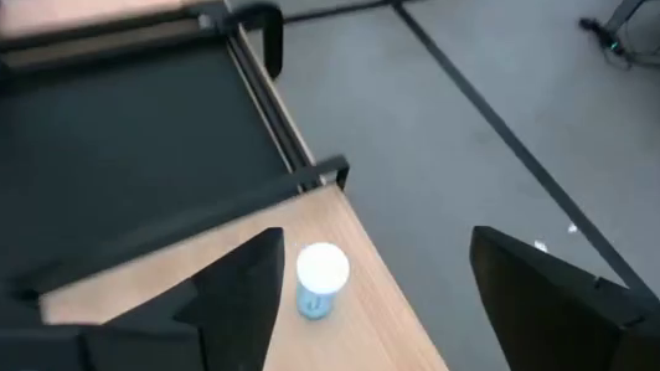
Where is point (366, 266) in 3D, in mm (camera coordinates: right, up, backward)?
(24, -53, -268)

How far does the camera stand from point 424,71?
6.155 feet

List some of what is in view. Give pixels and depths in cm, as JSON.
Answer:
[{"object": "blue bottle", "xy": [321, 279], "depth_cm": 20.0}]

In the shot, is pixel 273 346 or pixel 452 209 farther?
pixel 452 209

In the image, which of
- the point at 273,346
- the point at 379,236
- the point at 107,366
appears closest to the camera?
the point at 107,366

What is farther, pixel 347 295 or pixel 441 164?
pixel 441 164

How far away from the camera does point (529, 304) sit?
79 mm

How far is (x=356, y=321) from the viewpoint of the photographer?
249mm

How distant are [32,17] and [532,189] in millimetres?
1622

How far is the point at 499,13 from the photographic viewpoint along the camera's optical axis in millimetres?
2198

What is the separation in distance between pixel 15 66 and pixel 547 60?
221.3 centimetres

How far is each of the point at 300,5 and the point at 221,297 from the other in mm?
2183

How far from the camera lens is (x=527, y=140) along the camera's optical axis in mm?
1720

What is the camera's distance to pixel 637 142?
1787mm

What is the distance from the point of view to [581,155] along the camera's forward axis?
5.611 feet

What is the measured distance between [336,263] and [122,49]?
1.592ft

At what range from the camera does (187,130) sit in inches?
19.39

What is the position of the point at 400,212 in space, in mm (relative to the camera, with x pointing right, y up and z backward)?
(256, -99, -1469)
